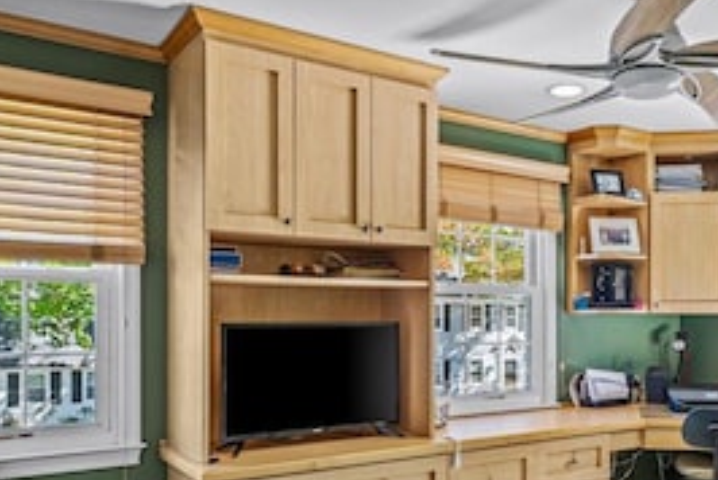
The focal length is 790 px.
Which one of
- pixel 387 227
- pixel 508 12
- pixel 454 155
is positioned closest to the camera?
pixel 508 12

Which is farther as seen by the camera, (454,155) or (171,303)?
(454,155)

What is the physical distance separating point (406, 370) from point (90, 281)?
4.27 feet

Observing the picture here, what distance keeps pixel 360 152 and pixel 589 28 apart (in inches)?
39.6

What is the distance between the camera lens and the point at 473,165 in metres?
4.10

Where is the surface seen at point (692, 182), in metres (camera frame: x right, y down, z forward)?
(1.89, -0.33, 4.29)

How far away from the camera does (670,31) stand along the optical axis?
89.8 inches

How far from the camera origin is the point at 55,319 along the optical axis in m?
3.27

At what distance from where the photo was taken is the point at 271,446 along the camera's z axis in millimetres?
3196

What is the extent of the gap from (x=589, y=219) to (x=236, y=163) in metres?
2.20

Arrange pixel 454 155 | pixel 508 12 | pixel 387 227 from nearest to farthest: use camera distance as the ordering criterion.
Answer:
pixel 508 12
pixel 387 227
pixel 454 155

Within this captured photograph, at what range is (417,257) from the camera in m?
3.48

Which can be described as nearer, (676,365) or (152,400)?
(152,400)

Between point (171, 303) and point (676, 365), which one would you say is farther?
point (676, 365)

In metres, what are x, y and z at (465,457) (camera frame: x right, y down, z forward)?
(0.46, 0.92, 3.27)

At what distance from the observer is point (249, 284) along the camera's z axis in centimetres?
322

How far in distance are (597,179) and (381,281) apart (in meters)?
1.68

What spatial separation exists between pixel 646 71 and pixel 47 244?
2.22m

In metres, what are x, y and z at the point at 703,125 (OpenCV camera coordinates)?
(1.89, -0.63, 4.17)

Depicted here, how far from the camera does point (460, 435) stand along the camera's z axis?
11.1 feet

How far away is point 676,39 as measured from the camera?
236cm

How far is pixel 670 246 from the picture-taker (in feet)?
13.9

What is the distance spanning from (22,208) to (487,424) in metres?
2.12
